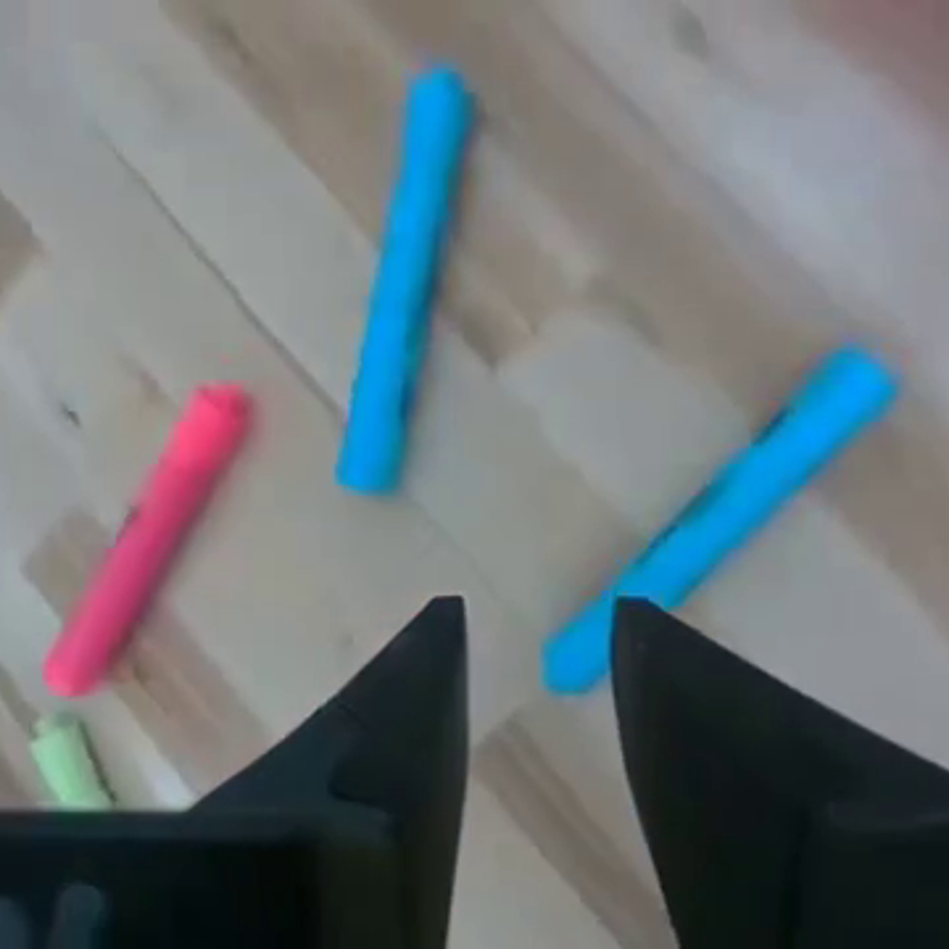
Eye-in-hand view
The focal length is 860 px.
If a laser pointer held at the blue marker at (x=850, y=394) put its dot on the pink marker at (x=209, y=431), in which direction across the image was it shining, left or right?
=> left
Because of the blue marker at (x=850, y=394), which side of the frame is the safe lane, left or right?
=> left
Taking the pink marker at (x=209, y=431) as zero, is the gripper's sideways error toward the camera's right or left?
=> right
